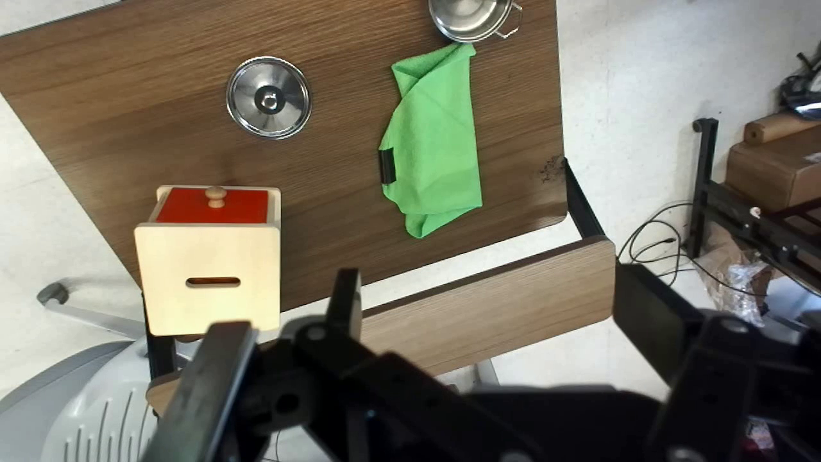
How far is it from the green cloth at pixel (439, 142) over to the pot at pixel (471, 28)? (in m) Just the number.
0.140
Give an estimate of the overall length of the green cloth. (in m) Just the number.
0.233
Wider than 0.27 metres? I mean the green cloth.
no
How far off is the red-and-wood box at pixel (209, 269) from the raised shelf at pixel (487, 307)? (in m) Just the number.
0.341
